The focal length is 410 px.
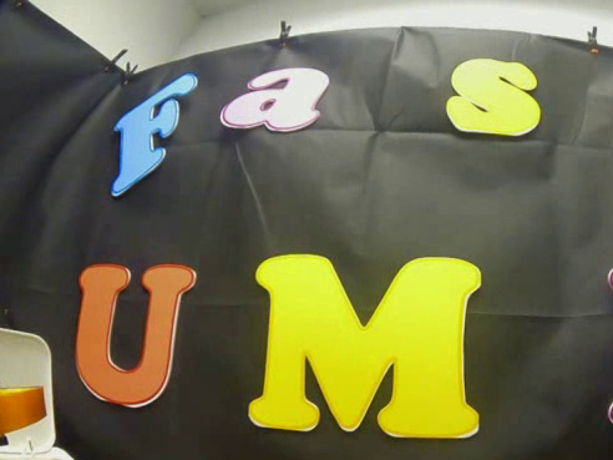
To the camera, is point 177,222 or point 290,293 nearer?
point 290,293

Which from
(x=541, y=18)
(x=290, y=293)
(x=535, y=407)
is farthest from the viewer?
(x=541, y=18)

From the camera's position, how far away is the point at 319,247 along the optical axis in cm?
65.7

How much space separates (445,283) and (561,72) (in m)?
0.705

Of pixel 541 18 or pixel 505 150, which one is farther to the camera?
pixel 541 18

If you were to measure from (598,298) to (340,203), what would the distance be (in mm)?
460

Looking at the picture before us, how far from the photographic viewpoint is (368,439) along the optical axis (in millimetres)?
503

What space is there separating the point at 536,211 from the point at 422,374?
1.193ft

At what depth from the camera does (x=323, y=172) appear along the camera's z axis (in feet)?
2.417

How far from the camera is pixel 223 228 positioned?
724 millimetres

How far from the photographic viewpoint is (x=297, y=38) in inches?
39.46

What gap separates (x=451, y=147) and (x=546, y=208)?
226 millimetres

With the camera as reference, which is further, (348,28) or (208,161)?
(348,28)

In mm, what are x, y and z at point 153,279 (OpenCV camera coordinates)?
(-294, 85, 715)

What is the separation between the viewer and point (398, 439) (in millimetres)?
488

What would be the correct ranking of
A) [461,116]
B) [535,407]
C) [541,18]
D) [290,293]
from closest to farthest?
[535,407] → [290,293] → [461,116] → [541,18]

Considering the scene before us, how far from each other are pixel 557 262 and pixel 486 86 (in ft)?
1.654

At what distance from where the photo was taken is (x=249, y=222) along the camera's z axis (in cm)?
71.7

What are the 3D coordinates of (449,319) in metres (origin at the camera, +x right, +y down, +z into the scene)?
(0.204, 0.146, 0.535)

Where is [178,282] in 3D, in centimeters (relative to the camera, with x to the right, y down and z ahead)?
(-23.6, 9.1, 69.8)

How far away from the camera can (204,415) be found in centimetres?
59.8

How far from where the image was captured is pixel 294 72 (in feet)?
2.987

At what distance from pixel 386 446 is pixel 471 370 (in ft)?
0.596
